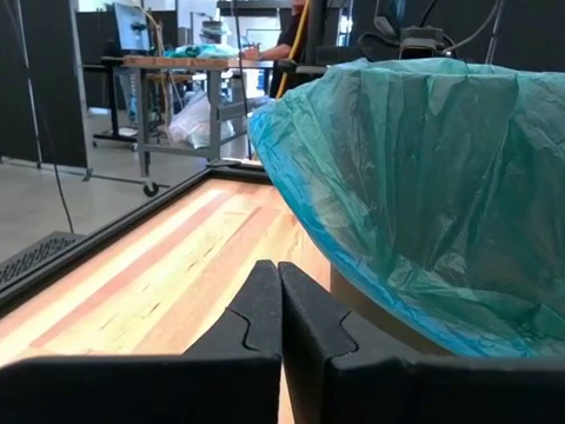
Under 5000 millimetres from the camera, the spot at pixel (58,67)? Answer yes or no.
Yes

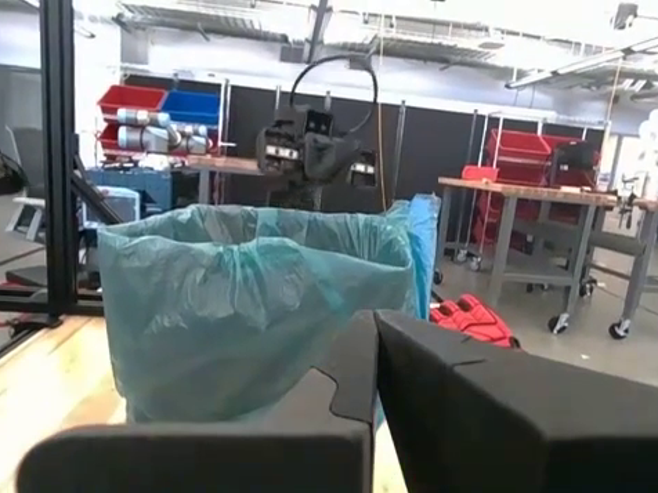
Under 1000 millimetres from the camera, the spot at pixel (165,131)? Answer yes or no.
No

